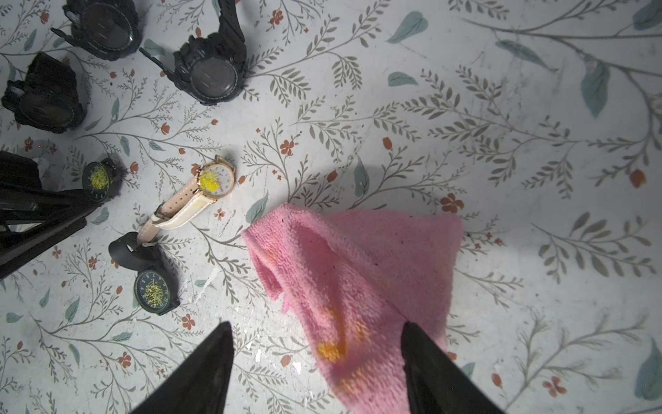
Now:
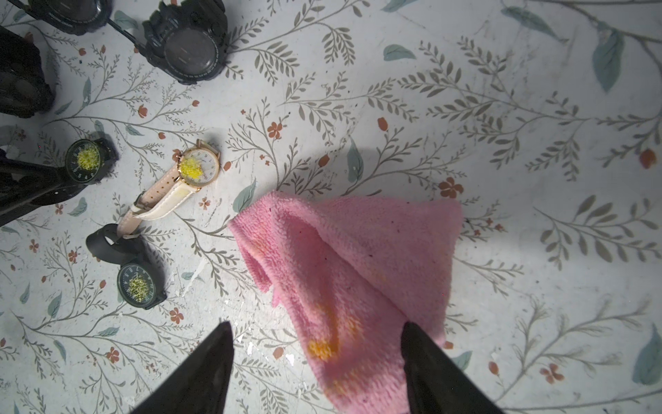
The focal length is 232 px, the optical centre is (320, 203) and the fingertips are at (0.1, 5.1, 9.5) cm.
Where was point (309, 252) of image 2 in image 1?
[318, 260]
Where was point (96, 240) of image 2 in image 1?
[118, 247]
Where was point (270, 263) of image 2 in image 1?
[281, 270]
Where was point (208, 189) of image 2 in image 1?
[223, 201]
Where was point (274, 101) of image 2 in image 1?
[287, 121]
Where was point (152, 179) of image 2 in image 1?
[171, 191]
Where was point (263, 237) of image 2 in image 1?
[275, 246]
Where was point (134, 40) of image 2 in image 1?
[162, 66]
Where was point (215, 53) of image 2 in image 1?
[234, 78]
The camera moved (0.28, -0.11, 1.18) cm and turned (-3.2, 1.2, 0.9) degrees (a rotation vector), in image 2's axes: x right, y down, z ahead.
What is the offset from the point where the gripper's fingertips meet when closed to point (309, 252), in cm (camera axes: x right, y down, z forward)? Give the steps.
In image 1: (318, 260)
Lens distortion: small
Corrected for the turn = (318, 260) rotated by (3.2, -1.2, -0.9) degrees = (314, 247)
Shift in x = 314 - 309 = 5 px, too small to triangulate
Depth ≈ 12.9 cm
Right of the camera ≈ -0.6 cm
Down from the camera ≈ 2.5 cm
Offset = (right, down, depth) - fingertips = (-0.6, 2.5, 12.9) - (0.1, 5.1, 9.5) = (-0.7, -2.6, 3.4) cm
If I closed now, would that point be between the fingertips? no
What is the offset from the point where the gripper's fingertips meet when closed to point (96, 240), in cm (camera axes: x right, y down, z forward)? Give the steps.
In image 1: (118, 247)
Lens distortion: small
Corrected for the turn = (118, 247) rotated by (3.2, -1.2, -0.9) degrees = (112, 238)
Shift in x = 112 - 96 = 16 px
Pixels from centre = 112 - 320 = -208 px
Depth = (focal length * move right - pixels from centre * move ahead) / shift = (232 * 0.28 - (-208) * 1.18) / 16 = (64.96 - (-245.44)) / 16 = 310.4 / 16 = 19.4 cm
Right of the camera ≈ -18.8 cm
Down from the camera ≈ 2.9 cm
Offset = (right, down, depth) - fingertips = (-18.8, 2.9, 19.4) - (0.1, 5.1, 9.5) = (-18.9, -2.2, 9.9) cm
If I closed now, would that point be between the fingertips? no
